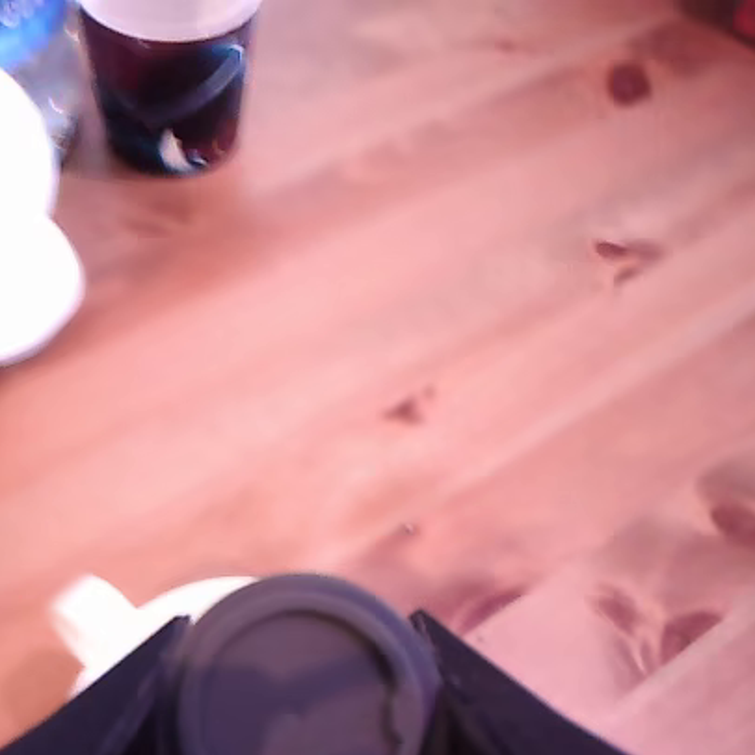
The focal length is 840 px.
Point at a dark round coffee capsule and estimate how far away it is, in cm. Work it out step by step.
Position in the image: (300, 744)
Endpoints: (160, 728), (437, 728)
Apparent size = 437 - 160 = 277 px
True size ~ 3.1 cm
Depth = focal length * true size / apparent size = 840 * 3.1 / 277 = 9.4 cm
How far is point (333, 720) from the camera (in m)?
0.09
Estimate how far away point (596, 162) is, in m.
0.44
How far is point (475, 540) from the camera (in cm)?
31.8
